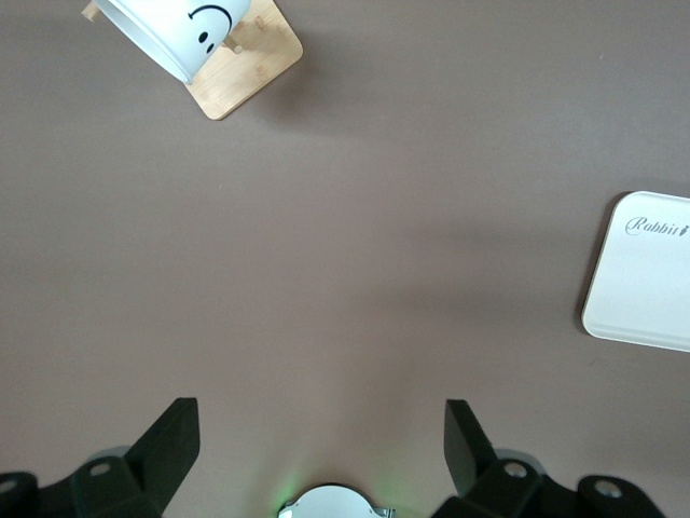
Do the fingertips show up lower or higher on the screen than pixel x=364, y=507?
higher

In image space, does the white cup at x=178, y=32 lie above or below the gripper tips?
above

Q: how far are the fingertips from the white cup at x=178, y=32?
0.288 m

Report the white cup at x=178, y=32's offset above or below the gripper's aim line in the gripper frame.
0.216 m up

